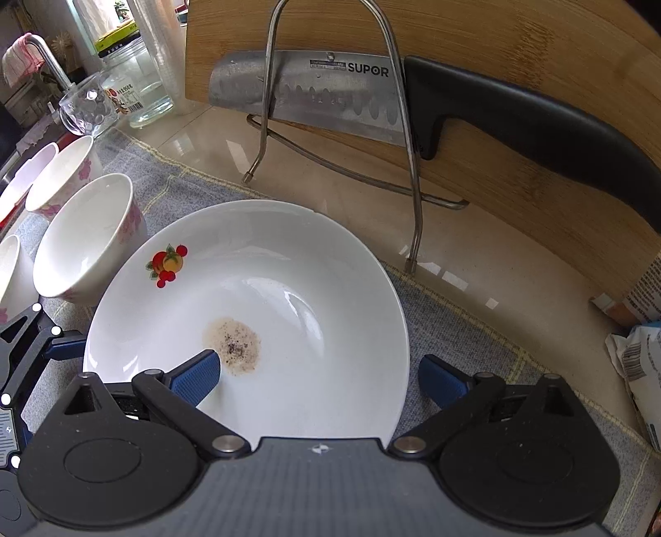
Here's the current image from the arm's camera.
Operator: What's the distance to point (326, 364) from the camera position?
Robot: 143 mm.
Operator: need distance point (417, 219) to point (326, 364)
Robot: 90 mm.
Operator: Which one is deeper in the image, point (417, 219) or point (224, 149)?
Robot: Point (224, 149).
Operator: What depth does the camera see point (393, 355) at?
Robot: 121 mm.
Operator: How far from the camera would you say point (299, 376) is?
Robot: 143 mm.
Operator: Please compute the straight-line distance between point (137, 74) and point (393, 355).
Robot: 409 mm.
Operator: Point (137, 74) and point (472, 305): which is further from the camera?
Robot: Point (137, 74).
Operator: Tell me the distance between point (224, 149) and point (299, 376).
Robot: 218 mm.
